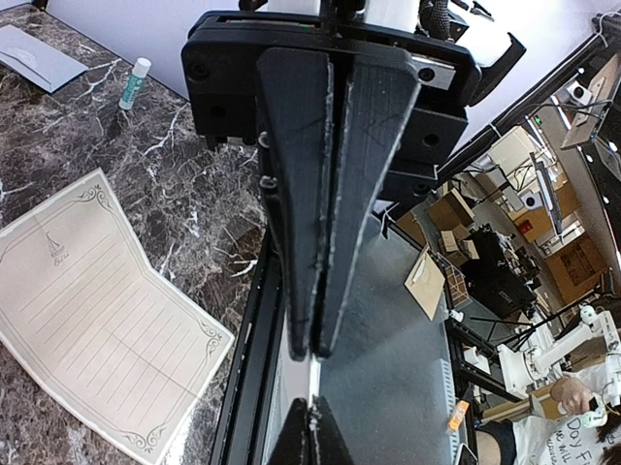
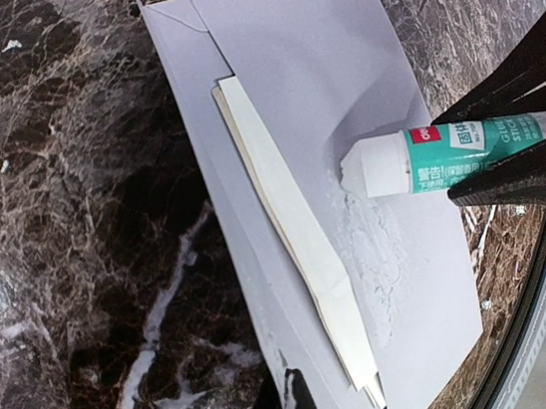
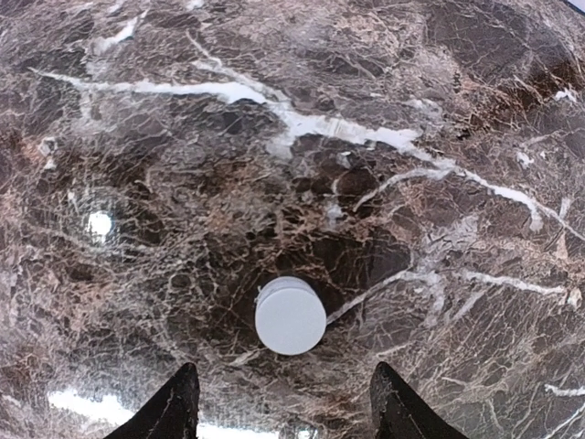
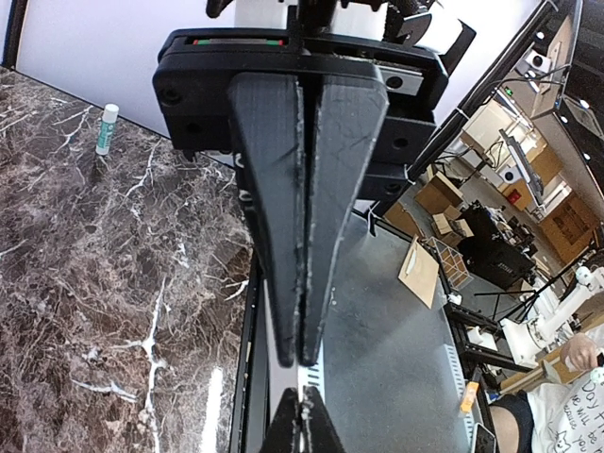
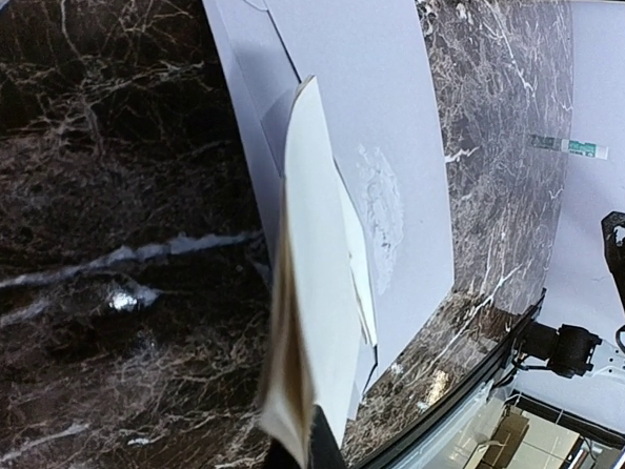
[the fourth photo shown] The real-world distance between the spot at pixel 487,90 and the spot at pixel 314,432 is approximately 73.9 centimeters.
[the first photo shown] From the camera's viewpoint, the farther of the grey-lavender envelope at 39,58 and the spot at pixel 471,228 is the spot at pixel 471,228.
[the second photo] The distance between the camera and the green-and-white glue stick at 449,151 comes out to 10.1 centimeters.
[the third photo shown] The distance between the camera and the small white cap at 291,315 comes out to 9.8 centimeters.
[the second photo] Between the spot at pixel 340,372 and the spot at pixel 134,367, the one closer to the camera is the spot at pixel 134,367.
